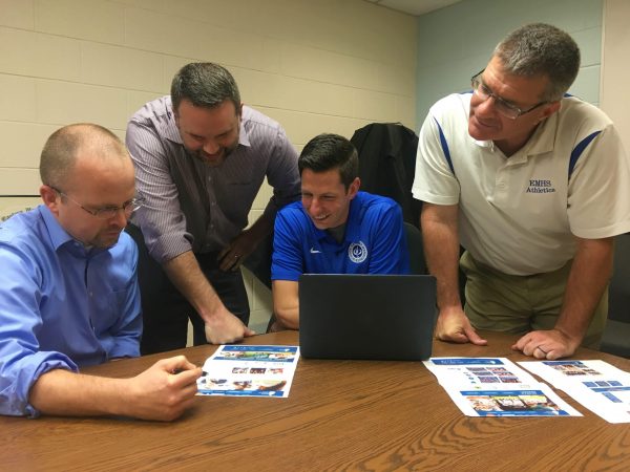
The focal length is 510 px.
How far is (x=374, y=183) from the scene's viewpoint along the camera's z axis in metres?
3.36

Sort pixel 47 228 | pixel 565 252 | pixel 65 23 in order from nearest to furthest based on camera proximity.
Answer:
pixel 47 228, pixel 565 252, pixel 65 23

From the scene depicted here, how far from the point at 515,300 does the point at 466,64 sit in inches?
105

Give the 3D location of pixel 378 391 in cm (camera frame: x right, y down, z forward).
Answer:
(14, 34, 113)

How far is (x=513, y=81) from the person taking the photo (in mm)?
1388

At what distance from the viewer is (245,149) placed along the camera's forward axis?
1986 millimetres

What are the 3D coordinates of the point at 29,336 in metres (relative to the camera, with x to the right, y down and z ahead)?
(-0.57, 0.20, 1.03)

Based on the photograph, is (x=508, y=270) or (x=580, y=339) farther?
(x=508, y=270)

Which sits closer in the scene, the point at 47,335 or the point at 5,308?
the point at 5,308

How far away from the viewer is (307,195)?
188 cm

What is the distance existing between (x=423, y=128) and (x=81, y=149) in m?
1.08

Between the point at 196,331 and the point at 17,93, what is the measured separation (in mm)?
1575

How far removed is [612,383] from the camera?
3.90 feet

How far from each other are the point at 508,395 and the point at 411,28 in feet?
12.4

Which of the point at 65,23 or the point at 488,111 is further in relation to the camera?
the point at 65,23

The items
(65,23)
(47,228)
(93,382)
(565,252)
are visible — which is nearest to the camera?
(93,382)

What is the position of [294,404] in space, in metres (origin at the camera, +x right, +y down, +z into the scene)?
(-0.04, 0.35, 1.06)

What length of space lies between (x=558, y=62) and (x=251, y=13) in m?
2.47

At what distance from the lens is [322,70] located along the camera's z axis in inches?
147

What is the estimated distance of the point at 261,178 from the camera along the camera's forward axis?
216 centimetres

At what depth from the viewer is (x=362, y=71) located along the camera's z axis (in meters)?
3.97

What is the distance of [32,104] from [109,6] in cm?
70

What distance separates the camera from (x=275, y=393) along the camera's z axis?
1106 mm
